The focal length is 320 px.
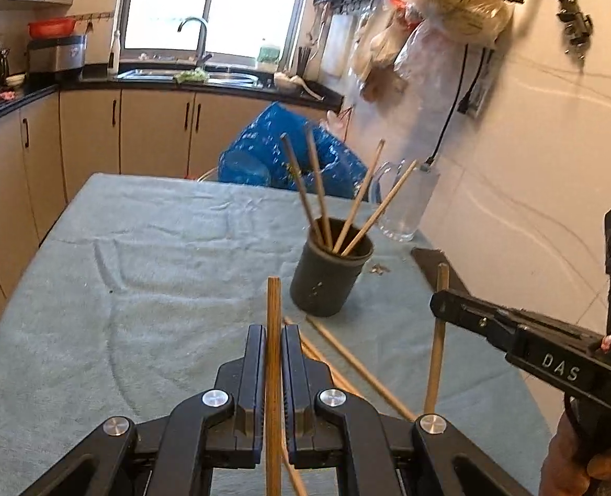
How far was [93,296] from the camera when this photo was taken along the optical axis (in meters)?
0.320

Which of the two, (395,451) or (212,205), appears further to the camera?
(212,205)

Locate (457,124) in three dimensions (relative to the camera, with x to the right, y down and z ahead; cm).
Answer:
(40.4, -32.0, 73.0)

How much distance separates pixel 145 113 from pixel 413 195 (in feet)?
4.301

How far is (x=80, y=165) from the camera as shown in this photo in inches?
53.38

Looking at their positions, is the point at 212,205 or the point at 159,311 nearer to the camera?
the point at 159,311

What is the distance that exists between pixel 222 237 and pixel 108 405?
31.1cm

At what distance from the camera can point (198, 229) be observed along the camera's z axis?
488 mm

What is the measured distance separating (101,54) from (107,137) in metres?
0.712

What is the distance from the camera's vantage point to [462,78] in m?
0.679

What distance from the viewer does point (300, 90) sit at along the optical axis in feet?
4.913

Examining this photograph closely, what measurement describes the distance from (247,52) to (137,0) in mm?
857

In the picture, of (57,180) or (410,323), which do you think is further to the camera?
(57,180)

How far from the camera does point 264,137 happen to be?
859mm

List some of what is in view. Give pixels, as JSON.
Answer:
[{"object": "chopstick", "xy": [273, 426]}]

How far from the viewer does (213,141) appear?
1.473m

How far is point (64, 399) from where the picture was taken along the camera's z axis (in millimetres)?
210

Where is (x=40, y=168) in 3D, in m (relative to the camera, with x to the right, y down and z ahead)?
(-1.222, -0.385, 1.087)
